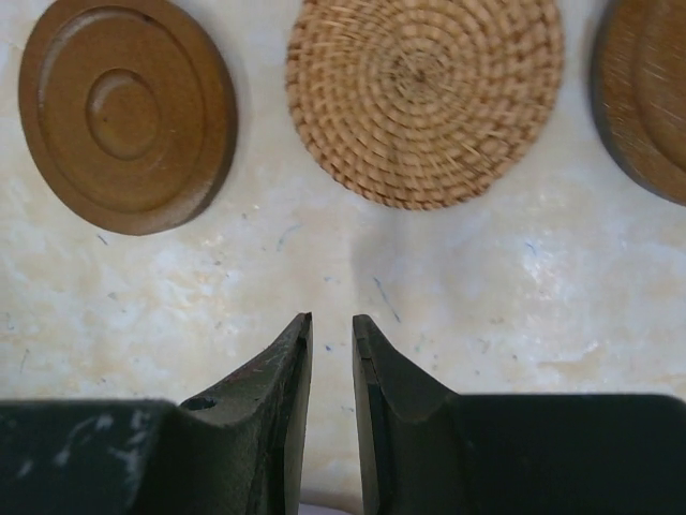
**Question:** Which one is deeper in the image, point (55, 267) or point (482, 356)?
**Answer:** point (55, 267)

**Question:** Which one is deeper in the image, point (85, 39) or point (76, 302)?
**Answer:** point (76, 302)

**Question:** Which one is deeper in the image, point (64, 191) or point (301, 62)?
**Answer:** point (64, 191)

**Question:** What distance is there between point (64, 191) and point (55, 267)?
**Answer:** 5.1 centimeters

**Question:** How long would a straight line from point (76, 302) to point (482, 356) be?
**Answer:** 21.8 centimeters

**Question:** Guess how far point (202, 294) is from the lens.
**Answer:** 21.4 centimeters

